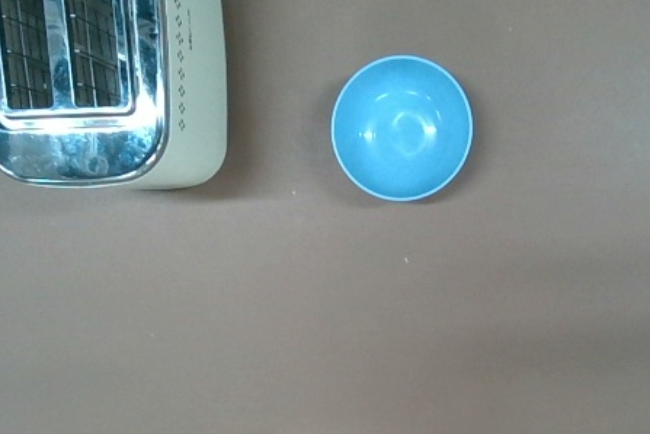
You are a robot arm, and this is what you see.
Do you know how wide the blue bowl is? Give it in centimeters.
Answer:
13.7 cm
